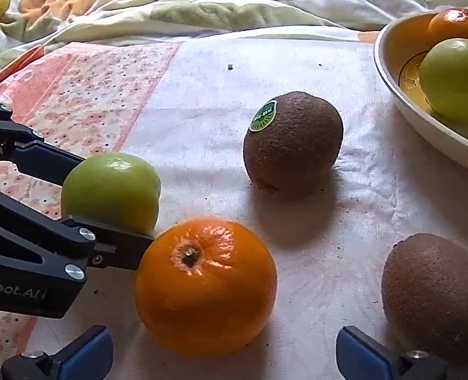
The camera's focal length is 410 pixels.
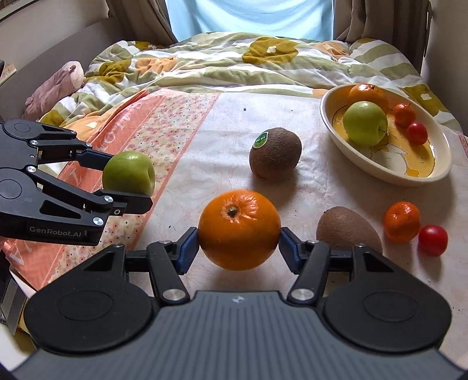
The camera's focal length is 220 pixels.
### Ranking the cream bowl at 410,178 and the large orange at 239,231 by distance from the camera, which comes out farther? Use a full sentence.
Comparing the large orange at 239,231 and the cream bowl at 410,178, the more distant object is the cream bowl.

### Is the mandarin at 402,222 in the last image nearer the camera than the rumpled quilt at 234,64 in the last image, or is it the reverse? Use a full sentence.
Comparing the mandarin at 402,222 in the last image with the rumpled quilt at 234,64 in the last image, the nearer to the camera is the mandarin.

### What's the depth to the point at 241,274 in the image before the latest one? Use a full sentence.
Measured from the camera, the point at 241,274 in the image before the latest one is 14.8 centimeters away.

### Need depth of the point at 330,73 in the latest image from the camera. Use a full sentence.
As far as I can tell, the point at 330,73 in the latest image is 64.7 centimeters from the camera.

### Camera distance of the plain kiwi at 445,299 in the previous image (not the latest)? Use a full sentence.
The camera is separated from the plain kiwi at 445,299 in the previous image (not the latest) by 13.6 centimeters.

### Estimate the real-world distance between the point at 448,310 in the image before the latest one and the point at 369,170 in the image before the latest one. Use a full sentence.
In the real scene, the point at 448,310 in the image before the latest one and the point at 369,170 in the image before the latest one are separated by 10.7 centimeters, point to point.

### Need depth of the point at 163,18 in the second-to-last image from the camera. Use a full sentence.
From where the picture was taken, the point at 163,18 in the second-to-last image is about 78.6 centimeters away.

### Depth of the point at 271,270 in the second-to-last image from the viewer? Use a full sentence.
The point at 271,270 in the second-to-last image lies at roughly 15.7 centimeters from the camera.

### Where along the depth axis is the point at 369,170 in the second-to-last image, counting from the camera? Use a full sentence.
The distance between the lens and the point at 369,170 in the second-to-last image is 22.6 centimeters.

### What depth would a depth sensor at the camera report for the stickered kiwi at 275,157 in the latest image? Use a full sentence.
The scene depth at the stickered kiwi at 275,157 in the latest image is 20.1 centimeters.

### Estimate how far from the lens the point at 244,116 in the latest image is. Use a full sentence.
From the lens, the point at 244,116 in the latest image is about 30.1 centimeters away.

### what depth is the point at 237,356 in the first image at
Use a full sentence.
The point at 237,356 in the first image appears at a camera distance of 16.5 centimeters.

